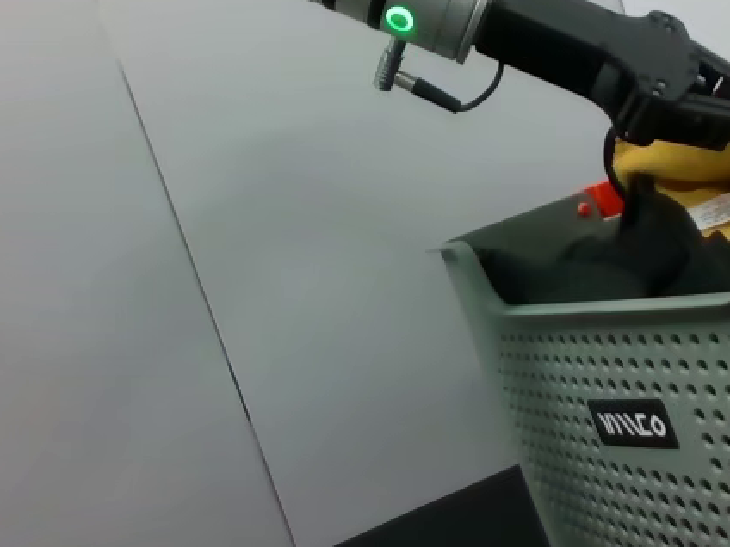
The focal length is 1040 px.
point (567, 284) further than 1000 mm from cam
nope
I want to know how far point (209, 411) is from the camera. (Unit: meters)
0.756 m
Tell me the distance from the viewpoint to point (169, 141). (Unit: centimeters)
75.4 cm
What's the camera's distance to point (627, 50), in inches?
18.5 in
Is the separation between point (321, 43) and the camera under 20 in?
nope
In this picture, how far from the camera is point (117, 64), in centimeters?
74.3 cm
